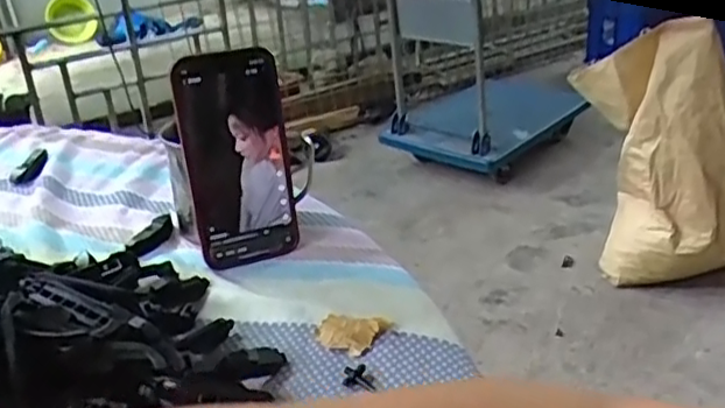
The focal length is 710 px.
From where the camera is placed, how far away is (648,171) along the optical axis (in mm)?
1872

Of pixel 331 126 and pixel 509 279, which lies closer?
pixel 509 279

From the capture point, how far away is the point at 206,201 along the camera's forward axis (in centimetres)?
53.5

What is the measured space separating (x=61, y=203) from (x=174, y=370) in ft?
1.087

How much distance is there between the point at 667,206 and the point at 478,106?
0.794 meters

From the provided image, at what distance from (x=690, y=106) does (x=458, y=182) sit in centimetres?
91.2

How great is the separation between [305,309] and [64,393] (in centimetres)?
16.2

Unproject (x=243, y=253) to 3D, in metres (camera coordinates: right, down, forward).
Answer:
(-0.093, 0.038, 0.551)

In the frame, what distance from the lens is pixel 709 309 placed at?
6.042 feet

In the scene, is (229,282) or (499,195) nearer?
(229,282)

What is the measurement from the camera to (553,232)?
7.440 feet

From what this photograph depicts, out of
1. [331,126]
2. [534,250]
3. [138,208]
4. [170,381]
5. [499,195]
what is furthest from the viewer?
[331,126]

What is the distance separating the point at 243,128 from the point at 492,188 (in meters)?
1.998

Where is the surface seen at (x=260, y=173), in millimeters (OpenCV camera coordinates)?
(-78, -24, 546)

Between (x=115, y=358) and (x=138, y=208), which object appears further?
(x=138, y=208)

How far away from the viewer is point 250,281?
0.524 metres

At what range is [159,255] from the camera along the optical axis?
571 mm

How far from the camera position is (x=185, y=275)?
1.734 ft

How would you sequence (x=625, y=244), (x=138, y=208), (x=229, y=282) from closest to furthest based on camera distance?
(x=229, y=282), (x=138, y=208), (x=625, y=244)

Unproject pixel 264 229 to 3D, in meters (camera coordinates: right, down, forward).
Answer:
(-0.077, 0.020, 0.557)

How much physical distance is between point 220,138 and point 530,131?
214.6cm

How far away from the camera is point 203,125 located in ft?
1.710

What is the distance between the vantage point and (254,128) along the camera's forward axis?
1.751 ft
